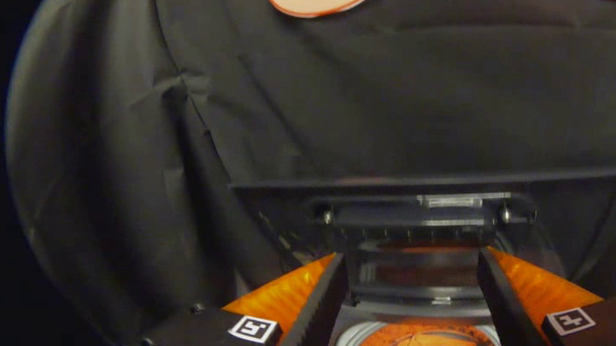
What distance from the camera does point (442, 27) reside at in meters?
0.372

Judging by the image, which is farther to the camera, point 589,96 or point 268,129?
point 268,129

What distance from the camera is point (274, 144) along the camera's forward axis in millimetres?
794

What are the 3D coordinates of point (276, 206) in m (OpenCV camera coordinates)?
(-0.036, 0.041, 0.294)

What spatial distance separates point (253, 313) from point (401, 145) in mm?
568

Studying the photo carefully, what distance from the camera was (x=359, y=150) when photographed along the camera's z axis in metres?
0.667

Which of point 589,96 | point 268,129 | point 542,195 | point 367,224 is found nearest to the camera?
point 542,195

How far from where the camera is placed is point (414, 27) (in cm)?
39.8

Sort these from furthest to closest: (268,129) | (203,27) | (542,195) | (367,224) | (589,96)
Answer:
1. (268,129)
2. (203,27)
3. (589,96)
4. (367,224)
5. (542,195)

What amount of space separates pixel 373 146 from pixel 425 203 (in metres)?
0.442

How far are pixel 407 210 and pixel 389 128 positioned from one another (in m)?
0.402

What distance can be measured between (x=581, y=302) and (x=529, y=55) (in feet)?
1.604

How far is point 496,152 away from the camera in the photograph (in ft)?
1.585

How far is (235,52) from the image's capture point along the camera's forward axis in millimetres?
638

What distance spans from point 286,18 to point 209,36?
0.229 meters

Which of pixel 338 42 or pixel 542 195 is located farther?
pixel 338 42

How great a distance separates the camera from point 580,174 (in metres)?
0.135

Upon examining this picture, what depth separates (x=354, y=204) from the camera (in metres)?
0.245

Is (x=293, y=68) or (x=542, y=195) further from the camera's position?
(x=293, y=68)

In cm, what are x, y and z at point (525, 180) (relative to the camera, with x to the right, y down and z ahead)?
(16.0, 1.2, 16.1)

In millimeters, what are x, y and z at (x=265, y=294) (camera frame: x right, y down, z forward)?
(-25, 63, 115)

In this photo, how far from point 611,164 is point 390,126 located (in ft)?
1.834

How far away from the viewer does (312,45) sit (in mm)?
530
